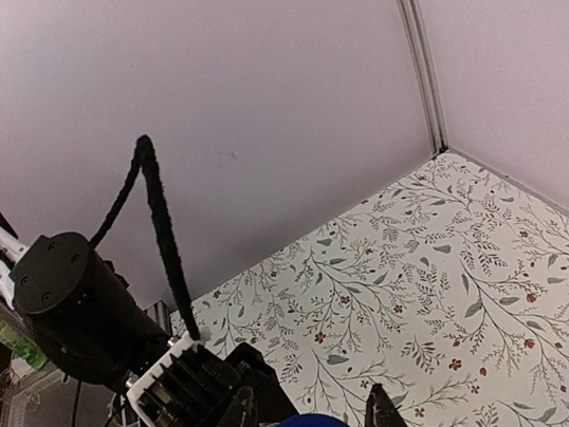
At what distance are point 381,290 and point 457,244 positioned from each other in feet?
0.497

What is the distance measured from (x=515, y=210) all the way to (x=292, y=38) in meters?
0.502

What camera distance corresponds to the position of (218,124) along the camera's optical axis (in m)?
0.621

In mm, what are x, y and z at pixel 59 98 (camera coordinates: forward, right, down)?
(498, -373, -188)

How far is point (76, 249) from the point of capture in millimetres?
177

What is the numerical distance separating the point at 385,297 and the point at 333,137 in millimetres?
339

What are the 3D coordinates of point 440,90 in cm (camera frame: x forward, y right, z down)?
(70.0, 33.5, -26.9)

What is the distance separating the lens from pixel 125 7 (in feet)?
1.549

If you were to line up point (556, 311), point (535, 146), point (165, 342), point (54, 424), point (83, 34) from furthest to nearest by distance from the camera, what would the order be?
point (54, 424) → point (535, 146) → point (83, 34) → point (556, 311) → point (165, 342)

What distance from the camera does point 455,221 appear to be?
59.1cm

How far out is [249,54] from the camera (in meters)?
0.580

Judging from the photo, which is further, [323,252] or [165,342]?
[323,252]

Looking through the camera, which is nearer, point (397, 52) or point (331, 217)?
point (397, 52)

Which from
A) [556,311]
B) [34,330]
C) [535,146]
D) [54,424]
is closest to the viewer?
[34,330]

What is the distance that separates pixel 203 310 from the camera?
0.672m

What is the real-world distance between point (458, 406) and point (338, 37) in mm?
631

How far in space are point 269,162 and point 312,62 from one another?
20.6 cm

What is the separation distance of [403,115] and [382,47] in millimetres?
165

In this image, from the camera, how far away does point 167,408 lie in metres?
0.108

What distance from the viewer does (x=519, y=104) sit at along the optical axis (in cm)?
50.6

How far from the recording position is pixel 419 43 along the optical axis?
2.139ft

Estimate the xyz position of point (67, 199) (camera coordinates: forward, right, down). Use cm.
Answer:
(57.6, -39.6, -2.7)

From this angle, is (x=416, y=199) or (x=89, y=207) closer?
(x=89, y=207)
